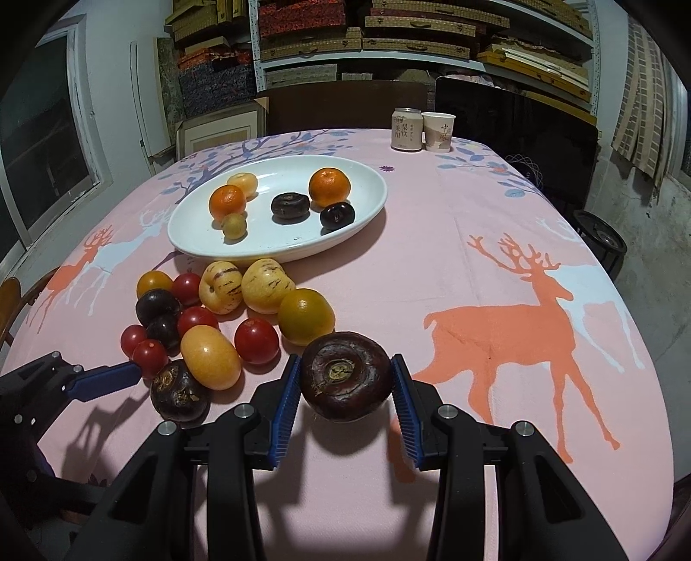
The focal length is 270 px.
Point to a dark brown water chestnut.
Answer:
(345, 375)

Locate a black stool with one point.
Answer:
[600,241]

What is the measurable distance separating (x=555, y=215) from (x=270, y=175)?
0.421m

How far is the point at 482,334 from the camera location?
173mm

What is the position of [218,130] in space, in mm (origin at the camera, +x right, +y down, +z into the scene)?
(-724, -919, 1160)

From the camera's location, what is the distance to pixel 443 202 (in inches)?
12.18

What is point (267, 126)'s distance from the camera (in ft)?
3.864

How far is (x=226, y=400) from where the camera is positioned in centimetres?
14.7

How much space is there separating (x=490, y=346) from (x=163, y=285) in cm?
26.5

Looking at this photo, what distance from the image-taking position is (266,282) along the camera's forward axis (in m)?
0.175

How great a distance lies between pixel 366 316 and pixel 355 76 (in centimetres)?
139.4

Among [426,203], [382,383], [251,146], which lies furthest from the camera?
[251,146]

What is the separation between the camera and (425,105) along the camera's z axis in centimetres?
102.1

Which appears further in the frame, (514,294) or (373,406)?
(514,294)

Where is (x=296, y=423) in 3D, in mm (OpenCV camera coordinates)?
(-30, 74, 138)

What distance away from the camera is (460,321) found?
0.601 feet

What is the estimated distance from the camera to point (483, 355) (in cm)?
16.1

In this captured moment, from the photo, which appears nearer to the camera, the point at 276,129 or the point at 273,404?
the point at 273,404

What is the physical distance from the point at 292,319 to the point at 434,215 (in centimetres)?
21.4
